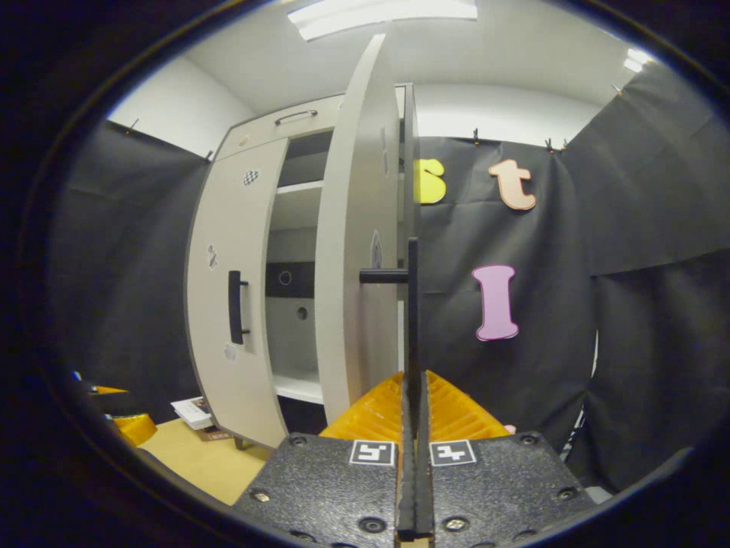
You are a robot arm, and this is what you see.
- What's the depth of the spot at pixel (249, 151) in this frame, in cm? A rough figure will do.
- about 48cm
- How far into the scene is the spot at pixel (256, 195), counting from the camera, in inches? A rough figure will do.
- about 18in
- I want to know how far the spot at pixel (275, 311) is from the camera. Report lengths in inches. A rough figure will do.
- about 30in
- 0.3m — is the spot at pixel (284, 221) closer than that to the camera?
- no
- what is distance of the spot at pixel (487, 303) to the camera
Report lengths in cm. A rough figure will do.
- about 78cm
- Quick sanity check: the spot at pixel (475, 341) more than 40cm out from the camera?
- yes
